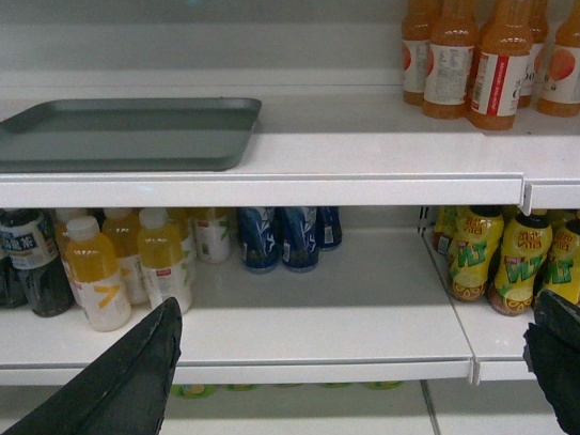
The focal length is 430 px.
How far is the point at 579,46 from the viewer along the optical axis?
604 millimetres

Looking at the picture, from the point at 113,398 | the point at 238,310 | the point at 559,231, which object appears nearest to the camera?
the point at 113,398

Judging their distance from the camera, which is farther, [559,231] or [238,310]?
[238,310]

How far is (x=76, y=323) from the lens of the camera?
0.730 m

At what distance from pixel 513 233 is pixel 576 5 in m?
0.353

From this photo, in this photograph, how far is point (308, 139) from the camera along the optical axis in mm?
592

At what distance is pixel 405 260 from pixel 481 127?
0.323 m

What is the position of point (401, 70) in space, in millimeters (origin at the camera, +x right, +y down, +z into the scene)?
(203, -269, 762)

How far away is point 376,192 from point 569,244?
0.353 meters

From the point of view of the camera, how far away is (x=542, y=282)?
69.1cm

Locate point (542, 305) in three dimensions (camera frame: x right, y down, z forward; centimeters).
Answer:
(5.6, 1.9, 9.2)

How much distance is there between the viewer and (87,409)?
68 mm

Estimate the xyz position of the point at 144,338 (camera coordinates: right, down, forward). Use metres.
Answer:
(-0.028, 0.023, 0.084)

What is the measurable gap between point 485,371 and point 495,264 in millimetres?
180

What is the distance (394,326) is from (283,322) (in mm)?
184

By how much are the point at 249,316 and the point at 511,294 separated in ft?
1.427

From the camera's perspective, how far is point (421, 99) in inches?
27.80

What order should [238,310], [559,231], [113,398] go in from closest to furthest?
[113,398]
[559,231]
[238,310]

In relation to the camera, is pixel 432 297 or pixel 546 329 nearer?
pixel 546 329

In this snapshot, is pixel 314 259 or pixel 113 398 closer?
pixel 113 398

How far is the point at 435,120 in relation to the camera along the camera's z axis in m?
0.651

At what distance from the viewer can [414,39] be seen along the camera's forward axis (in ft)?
2.175

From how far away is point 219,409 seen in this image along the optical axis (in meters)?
0.882
